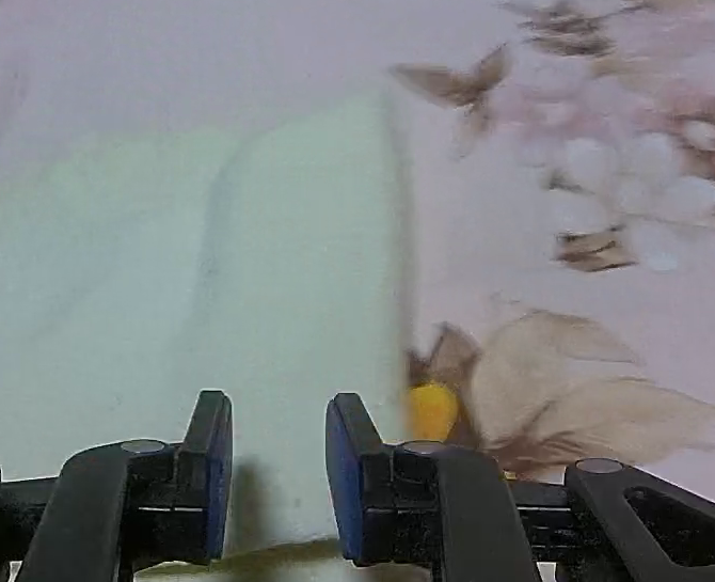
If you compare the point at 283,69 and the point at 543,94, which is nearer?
the point at 543,94

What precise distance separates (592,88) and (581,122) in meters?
0.021

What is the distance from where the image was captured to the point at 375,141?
0.887 ft

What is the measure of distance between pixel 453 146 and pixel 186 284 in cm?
10.4

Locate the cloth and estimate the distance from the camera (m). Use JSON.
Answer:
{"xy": [21, 295], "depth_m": 0.253}

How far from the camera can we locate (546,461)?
18.8cm

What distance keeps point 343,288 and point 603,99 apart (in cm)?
12.6

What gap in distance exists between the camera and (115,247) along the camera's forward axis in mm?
261

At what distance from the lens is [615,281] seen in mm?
220

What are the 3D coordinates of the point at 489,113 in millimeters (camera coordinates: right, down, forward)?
(49, -64, 282)

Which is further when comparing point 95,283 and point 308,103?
point 308,103

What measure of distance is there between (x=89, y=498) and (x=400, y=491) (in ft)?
0.126

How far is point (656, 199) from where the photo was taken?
0.237 m

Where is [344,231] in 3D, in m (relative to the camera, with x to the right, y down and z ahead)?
(-0.004, -0.018, 0.243)

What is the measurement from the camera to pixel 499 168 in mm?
261

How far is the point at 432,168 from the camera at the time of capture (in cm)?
26.7

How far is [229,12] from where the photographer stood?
36.3 cm

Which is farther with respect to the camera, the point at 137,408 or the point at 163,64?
the point at 163,64
